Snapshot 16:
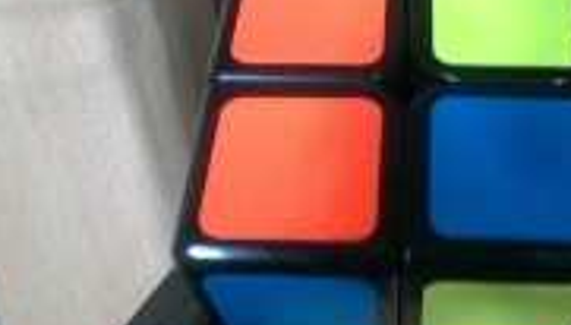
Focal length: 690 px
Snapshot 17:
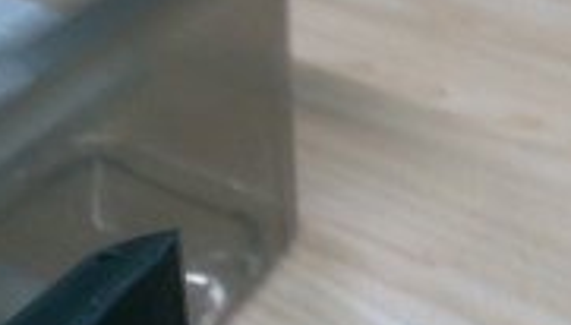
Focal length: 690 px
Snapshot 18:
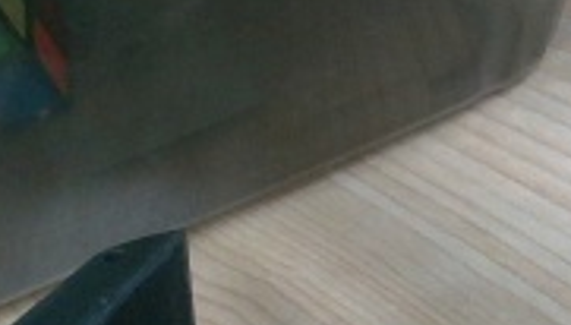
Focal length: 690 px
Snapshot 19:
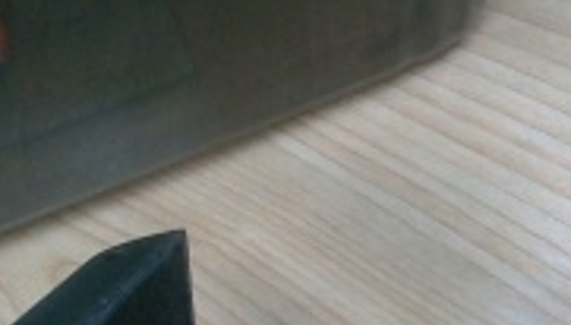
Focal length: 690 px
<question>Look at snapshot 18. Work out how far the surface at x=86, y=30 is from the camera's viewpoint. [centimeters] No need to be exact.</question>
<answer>11</answer>
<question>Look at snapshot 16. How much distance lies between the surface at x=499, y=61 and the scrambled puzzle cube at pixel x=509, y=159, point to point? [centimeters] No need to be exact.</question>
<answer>1</answer>
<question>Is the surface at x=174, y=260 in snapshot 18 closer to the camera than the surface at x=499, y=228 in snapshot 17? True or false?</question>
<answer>True.</answer>
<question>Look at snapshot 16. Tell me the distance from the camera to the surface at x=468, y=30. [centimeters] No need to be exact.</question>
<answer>7</answer>
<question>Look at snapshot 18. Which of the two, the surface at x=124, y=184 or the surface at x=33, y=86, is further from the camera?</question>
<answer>surface at x=124, y=184</answer>
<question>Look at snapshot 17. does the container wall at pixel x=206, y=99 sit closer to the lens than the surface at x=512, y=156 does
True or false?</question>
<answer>True.</answer>
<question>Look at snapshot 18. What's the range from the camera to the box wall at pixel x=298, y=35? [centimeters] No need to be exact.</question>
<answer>12</answer>
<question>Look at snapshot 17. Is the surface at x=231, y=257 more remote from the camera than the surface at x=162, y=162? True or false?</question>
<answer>True.</answer>
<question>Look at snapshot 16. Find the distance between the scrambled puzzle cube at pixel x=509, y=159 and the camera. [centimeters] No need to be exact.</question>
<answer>6</answer>
